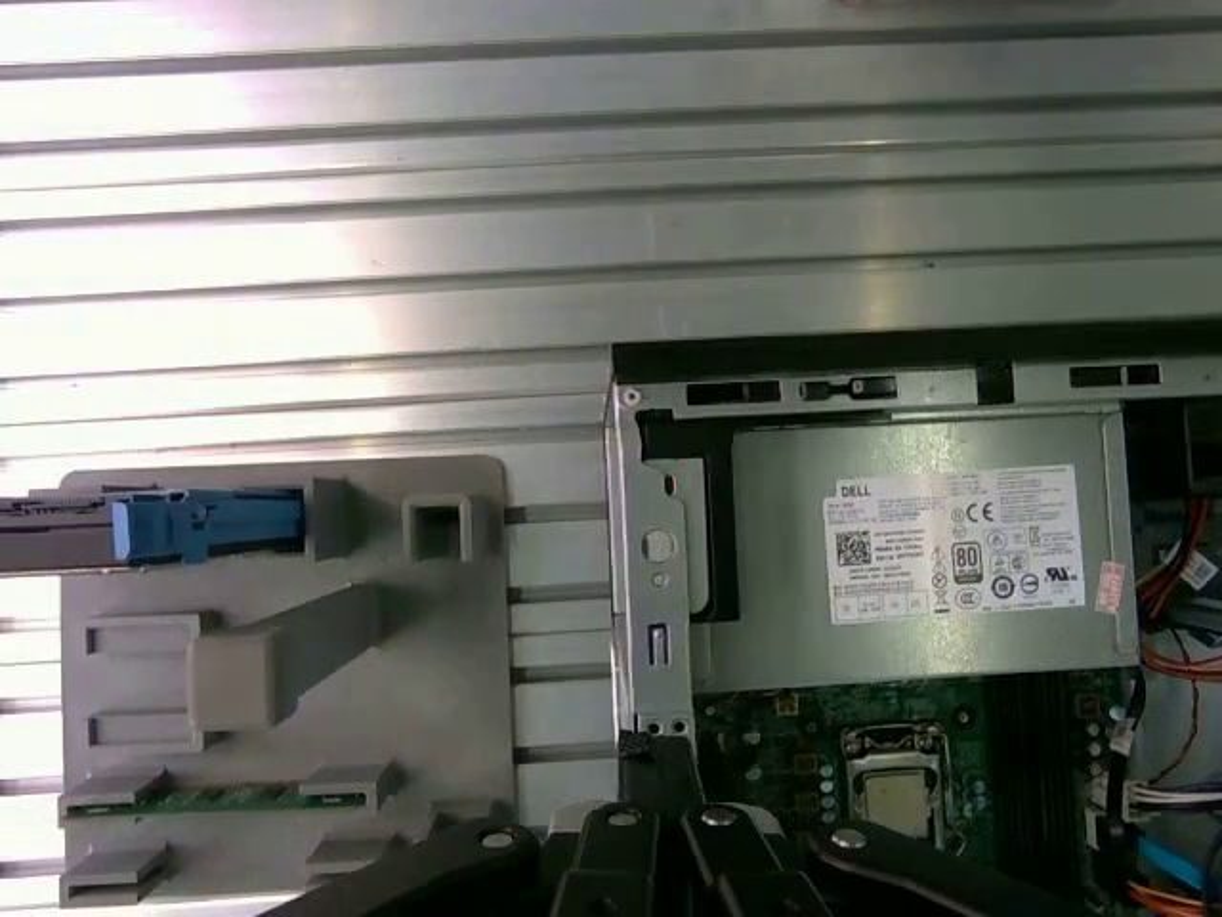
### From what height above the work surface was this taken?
Approx. 37.7 centimeters

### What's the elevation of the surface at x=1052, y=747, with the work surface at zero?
Approx. 1.8 centimeters

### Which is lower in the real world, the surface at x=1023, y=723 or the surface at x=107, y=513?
The surface at x=1023, y=723

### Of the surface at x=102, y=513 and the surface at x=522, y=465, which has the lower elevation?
The surface at x=522, y=465

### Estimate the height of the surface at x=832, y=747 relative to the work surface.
Approx. 1.8 centimeters

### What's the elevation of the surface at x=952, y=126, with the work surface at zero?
Approx. 0.0 centimeters

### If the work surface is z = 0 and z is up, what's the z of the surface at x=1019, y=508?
Approx. 15.6 centimeters

